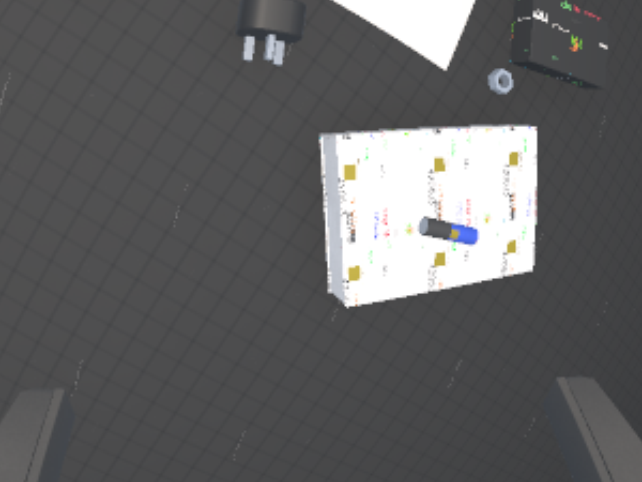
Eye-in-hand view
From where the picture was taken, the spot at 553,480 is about 61.0 centimeters away.
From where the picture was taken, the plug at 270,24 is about 33.1 centimeters away.
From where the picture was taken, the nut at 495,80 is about 43.5 centimeters away.
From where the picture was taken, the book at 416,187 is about 40.0 centimeters away.
